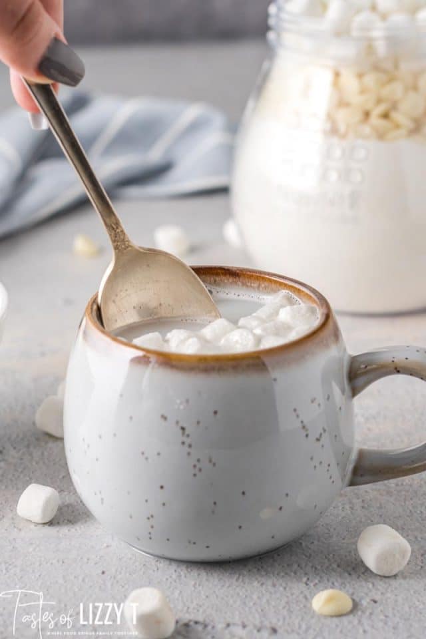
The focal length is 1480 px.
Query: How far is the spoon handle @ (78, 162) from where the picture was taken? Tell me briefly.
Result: The distance between the lens and the spoon handle @ (78, 162) is 504 millimeters.
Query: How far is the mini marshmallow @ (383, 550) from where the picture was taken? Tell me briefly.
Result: The distance between the lens and the mini marshmallow @ (383, 550) is 472 millimeters.
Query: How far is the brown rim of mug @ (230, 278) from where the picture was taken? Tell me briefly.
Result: The distance between the lens and the brown rim of mug @ (230, 278) is 506 millimeters.
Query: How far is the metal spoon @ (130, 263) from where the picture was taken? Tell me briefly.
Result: The distance between the lens and the metal spoon @ (130, 263) is 509 millimeters.
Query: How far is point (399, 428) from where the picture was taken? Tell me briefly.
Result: The distance between the lens and point (399, 428) is 577 millimeters.
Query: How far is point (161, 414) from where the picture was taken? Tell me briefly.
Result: The distance between the lens and point (161, 414) is 444 millimeters.
